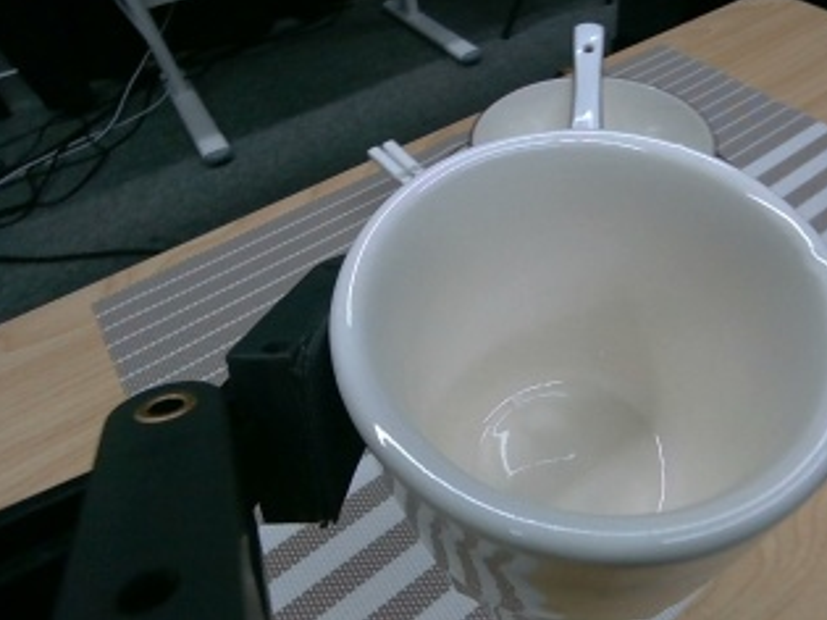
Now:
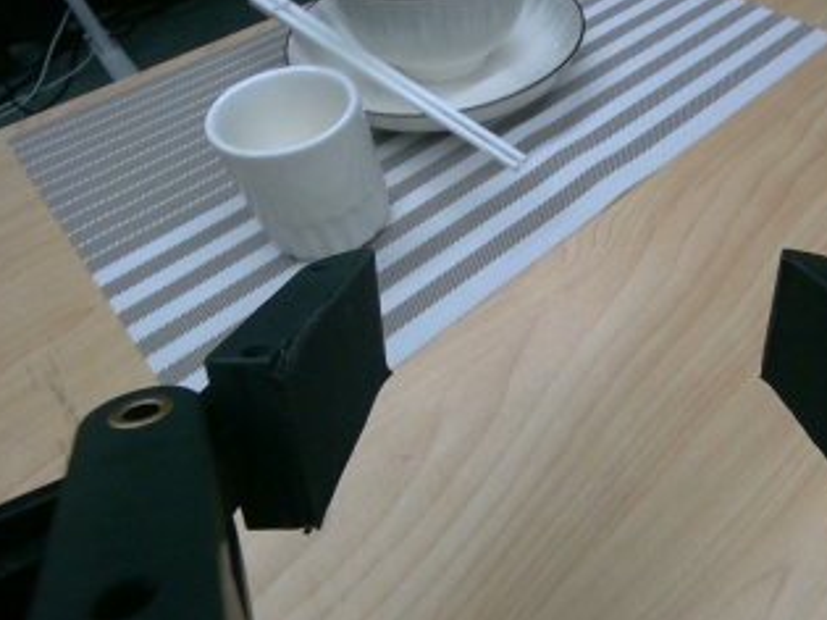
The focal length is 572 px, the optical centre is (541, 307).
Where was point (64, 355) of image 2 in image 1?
out of view
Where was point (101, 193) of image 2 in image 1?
hidden
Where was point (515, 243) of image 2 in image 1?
hidden
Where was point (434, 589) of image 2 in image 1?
out of view
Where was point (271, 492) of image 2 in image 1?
on the gripper
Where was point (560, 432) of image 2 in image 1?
out of view
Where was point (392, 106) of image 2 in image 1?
hidden
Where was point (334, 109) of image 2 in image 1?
hidden
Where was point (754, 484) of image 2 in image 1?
out of view
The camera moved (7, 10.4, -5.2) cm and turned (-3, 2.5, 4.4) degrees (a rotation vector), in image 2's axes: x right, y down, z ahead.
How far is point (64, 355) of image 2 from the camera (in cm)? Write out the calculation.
Same point in image 1: out of view, so can't triangulate
Depth ≈ 25.1 cm
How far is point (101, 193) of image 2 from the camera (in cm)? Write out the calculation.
Same point in image 1: hidden, so can't triangulate
Depth ≈ 31.4 cm
